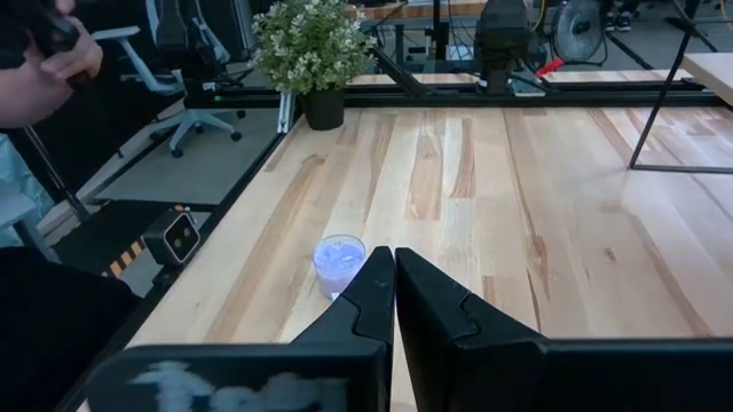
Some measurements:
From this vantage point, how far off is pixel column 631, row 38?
328.6 cm

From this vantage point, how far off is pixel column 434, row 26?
156.8 cm

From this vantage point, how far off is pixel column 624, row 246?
38.5 cm

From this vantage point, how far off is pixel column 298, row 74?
53.6 cm

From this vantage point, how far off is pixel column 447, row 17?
152.1 cm

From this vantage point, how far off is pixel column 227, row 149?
244.3 cm

